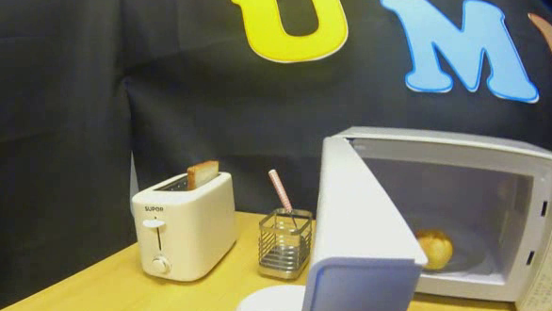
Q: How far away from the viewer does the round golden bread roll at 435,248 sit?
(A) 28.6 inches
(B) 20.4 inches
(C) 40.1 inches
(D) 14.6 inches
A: (D) 14.6 inches
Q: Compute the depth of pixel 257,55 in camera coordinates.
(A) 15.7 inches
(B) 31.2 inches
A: (B) 31.2 inches
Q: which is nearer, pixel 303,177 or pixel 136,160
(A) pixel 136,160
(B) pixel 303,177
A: (B) pixel 303,177
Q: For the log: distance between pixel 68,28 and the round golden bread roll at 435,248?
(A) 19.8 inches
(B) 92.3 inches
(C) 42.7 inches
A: (C) 42.7 inches
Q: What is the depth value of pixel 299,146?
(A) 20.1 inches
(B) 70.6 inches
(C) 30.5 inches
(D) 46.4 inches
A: (C) 30.5 inches
